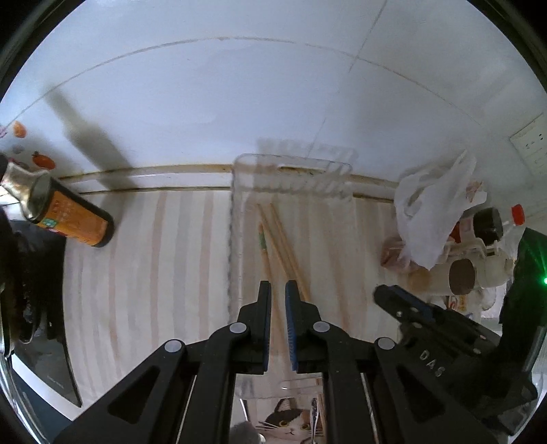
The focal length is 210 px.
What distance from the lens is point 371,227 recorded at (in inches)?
12.77

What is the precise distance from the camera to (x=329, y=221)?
1.040ft

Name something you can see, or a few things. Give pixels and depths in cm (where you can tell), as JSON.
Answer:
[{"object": "green-banded chopstick", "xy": [262, 238], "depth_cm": 29.6}, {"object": "clear tray", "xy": [235, 177]}]

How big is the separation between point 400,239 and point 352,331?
0.17 metres

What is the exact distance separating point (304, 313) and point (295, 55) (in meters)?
0.17

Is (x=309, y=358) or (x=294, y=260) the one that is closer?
(x=309, y=358)

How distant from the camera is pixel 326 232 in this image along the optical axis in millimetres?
312

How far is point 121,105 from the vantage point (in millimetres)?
137

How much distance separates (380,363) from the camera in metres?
0.05

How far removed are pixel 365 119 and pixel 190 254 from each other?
10.93 inches

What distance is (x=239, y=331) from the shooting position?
0.07 m

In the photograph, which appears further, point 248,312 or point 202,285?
point 202,285

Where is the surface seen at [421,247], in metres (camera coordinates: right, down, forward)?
(0.214, 0.024, 0.248)

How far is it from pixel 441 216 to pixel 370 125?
0.15 meters

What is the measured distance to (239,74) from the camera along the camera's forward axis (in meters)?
0.13

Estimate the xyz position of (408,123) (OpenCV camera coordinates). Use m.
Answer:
(0.146, -0.117, 0.170)

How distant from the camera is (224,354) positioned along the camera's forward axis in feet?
0.20
